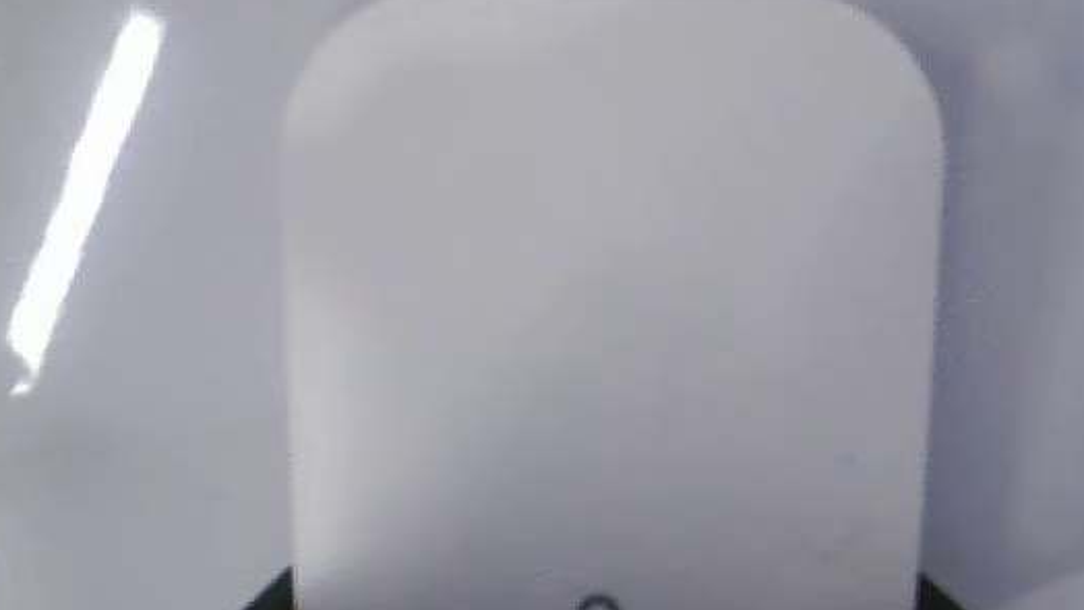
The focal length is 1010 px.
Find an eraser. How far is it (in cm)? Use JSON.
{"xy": [615, 371], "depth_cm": 9.5}
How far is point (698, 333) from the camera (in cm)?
9.4
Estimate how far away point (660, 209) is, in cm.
9.2
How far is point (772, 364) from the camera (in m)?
0.095
